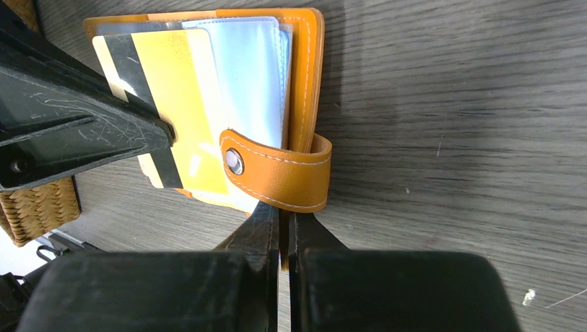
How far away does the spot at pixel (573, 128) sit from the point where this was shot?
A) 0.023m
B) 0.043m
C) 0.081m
C) 0.081m
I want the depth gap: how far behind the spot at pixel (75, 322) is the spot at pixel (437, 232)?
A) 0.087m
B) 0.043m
A) 0.087m
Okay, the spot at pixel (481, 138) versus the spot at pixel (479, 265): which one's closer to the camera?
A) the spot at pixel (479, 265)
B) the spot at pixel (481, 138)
A) the spot at pixel (479, 265)
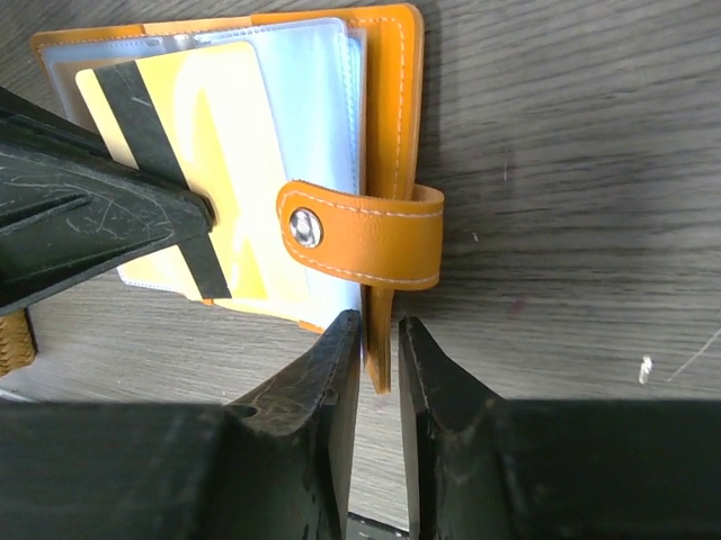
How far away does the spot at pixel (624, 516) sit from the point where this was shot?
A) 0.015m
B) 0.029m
B) 0.029m
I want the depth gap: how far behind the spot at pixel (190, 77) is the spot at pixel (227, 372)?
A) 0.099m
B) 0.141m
A) 0.099m
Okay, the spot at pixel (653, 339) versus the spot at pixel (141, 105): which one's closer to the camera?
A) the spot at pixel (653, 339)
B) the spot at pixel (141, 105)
A) the spot at pixel (653, 339)
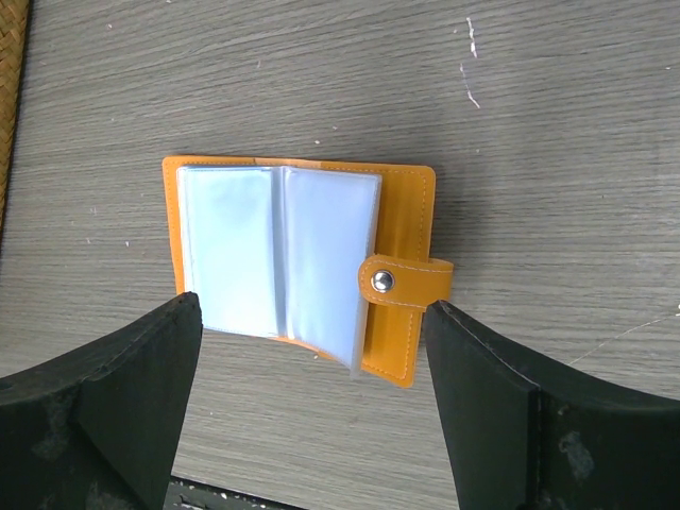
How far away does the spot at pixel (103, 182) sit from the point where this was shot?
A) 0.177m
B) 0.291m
B) 0.291m
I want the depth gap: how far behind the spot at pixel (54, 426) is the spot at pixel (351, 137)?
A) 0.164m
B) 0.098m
A) 0.164m
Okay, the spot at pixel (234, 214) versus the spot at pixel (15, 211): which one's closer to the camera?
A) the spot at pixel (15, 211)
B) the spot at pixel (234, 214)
B) the spot at pixel (234, 214)
